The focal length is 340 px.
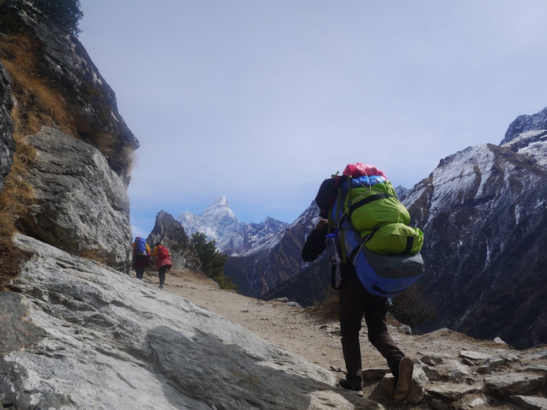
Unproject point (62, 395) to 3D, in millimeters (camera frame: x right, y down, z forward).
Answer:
(-1144, 1032, 1860)

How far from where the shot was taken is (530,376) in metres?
3.29

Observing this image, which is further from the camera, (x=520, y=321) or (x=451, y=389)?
(x=520, y=321)

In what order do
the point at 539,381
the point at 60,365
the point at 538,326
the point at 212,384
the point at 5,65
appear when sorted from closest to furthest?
the point at 60,365 → the point at 212,384 → the point at 539,381 → the point at 5,65 → the point at 538,326

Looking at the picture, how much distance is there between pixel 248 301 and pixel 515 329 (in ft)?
190

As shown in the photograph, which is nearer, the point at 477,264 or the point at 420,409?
the point at 420,409

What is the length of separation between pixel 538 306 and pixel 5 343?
69.9 meters

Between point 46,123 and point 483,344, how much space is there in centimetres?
847

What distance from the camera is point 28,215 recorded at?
14.9ft

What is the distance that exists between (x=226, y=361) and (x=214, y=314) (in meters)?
1.52

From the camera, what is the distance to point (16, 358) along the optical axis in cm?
203

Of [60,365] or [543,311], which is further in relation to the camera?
[543,311]

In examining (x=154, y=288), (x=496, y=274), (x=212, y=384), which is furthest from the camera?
(x=496, y=274)

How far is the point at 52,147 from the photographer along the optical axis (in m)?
5.82

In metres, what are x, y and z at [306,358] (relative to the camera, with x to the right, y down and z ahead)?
(0.46, 2.17, 4.85)

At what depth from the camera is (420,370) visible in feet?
11.3

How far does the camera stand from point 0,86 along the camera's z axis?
3945 millimetres

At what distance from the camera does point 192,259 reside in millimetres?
23844

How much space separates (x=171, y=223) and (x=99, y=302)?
2490 centimetres

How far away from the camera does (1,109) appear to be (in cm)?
391

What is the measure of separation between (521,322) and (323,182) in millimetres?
66775

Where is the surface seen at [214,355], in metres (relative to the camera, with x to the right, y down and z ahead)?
(-0.56, 1.41, 3.21)

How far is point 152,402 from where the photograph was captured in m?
2.18
